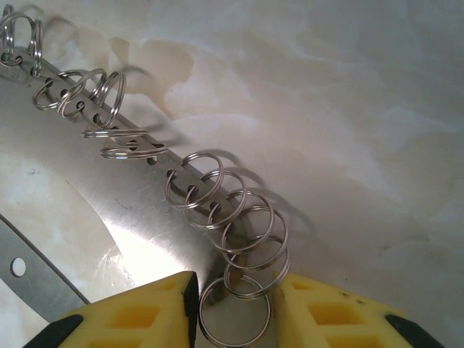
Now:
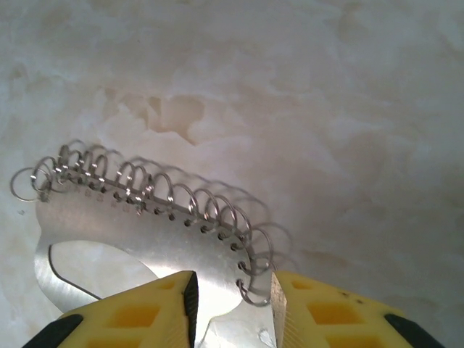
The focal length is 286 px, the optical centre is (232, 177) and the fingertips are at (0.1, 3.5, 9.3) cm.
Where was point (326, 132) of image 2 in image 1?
[374, 126]
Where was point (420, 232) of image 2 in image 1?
out of view
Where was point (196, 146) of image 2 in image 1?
[174, 120]
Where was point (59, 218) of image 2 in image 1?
out of view
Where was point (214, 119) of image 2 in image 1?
[205, 84]
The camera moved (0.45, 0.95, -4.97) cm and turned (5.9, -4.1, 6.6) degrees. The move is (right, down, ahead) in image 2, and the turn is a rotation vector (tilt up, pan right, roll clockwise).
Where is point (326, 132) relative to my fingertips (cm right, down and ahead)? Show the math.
In image 1: (374, 126)
Lens distortion: small
With the camera's turn undone = (374, 126) rotated by (-5.9, 4.1, -6.6) degrees = (393, 137)
Parallax in x = 393 - 326 = 67 px
Pixels from centre = 393 - 232 = 161 px
Depth = (focal length * move right - pixels from centre * move ahead) / parallax = (286 * 0.45 - 161 * (-4.97)) / 67 = (128.7 - (-800.17)) / 67 = 928.87 / 67 = 13.9 cm
Right of the camera = (x - centre x) * depth / focal length = (326 - 232) * 13.9 / 286 = 4.6 cm
Down from the camera = (y - centre y) * depth / focal length = (132 - 177) * 13.9 / 286 = -2.2 cm
From the fingertips = (right, down, depth) - fingertips = (4.6, -2.2, 13.9) - (0.1, 3.5, 9.3) = (4.5, -5.7, 4.6) cm
Between the fingers? no
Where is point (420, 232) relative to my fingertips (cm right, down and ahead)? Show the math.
In image 1: out of view, so can't triangulate
Depth: about 12.1 cm
Right of the camera: about 8.1 cm
Down from the camera: about 2.4 cm
From the fingertips = (right, down, depth) - fingertips = (8.1, 2.4, 12.1) - (0.1, 3.5, 9.3) = (8.0, -1.1, 2.8) cm
Between the fingers? no
